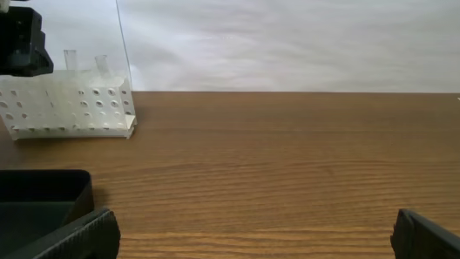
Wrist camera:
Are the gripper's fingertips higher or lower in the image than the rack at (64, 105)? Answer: lower
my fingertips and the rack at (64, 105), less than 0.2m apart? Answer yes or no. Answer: no
